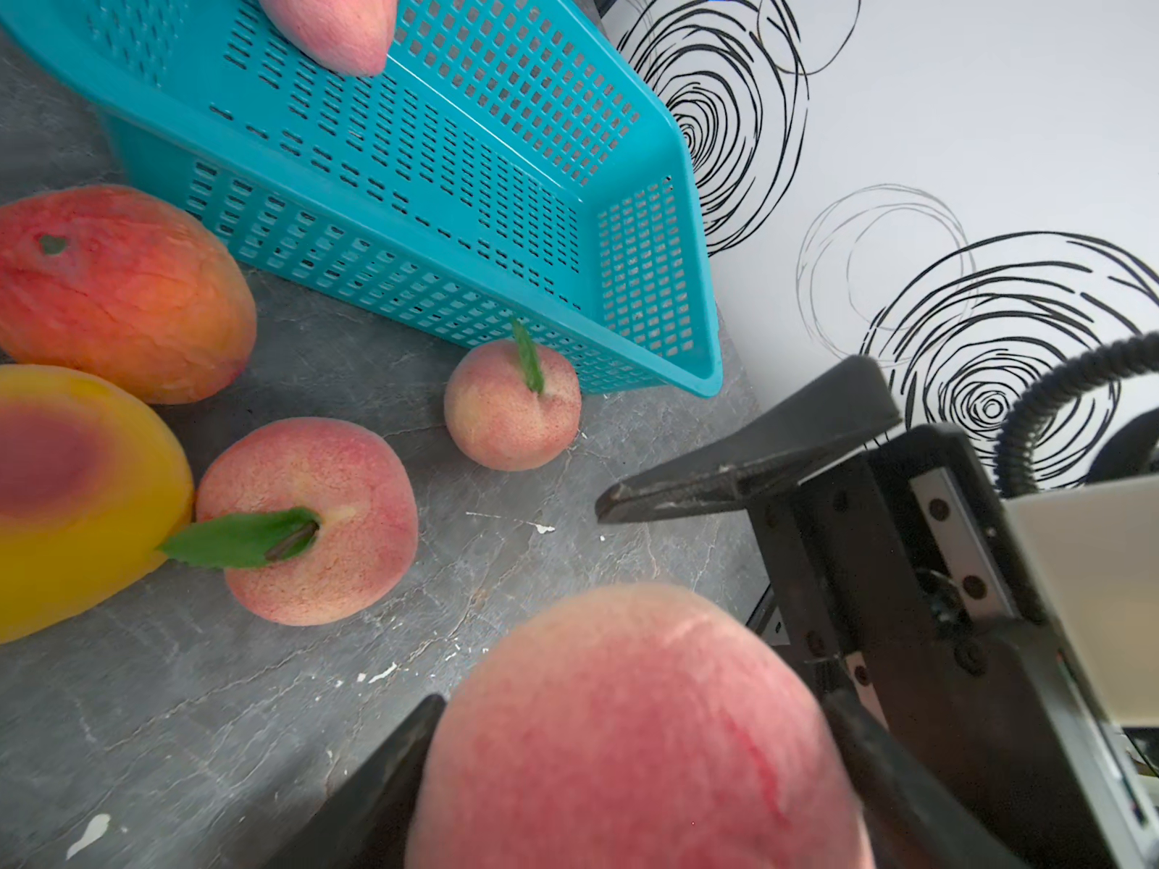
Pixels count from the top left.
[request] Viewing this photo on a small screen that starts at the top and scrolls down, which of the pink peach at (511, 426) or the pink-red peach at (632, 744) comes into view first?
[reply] the pink peach
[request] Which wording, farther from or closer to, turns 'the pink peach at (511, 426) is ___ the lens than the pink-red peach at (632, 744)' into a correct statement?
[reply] farther from
